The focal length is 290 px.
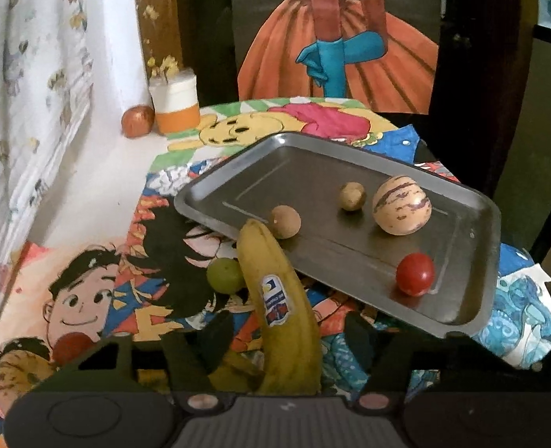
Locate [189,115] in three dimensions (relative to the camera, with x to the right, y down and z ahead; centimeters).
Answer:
(-14.9, -18.9, 46.6)

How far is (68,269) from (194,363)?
23.7cm

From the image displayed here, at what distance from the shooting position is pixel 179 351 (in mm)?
82

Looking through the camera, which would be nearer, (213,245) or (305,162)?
(213,245)

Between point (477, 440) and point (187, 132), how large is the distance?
52.3 centimetres

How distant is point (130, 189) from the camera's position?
1.108 ft

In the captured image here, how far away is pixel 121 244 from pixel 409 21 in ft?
2.89

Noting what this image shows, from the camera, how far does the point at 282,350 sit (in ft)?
0.45

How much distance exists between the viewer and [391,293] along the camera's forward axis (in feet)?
0.64

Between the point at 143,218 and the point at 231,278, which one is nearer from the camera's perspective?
the point at 231,278

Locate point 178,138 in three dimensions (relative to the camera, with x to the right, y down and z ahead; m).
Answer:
(-0.162, -0.144, 0.458)

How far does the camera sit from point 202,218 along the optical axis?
10.24 inches

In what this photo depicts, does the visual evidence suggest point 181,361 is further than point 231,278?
No

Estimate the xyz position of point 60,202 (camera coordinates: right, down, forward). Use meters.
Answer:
(-0.288, -0.034, 0.313)

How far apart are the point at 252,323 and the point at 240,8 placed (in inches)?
29.26

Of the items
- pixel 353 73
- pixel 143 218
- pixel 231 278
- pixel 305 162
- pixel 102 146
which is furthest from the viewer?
pixel 353 73

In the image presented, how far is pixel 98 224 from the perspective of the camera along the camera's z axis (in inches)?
11.16

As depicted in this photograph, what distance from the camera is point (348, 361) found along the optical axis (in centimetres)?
15.5

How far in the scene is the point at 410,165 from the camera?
309mm

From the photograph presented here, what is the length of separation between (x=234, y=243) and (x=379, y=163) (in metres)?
0.20

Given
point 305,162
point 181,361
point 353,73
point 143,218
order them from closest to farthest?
point 181,361 < point 143,218 < point 305,162 < point 353,73

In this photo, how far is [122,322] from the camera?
183 millimetres

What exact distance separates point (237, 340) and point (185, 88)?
1.368ft
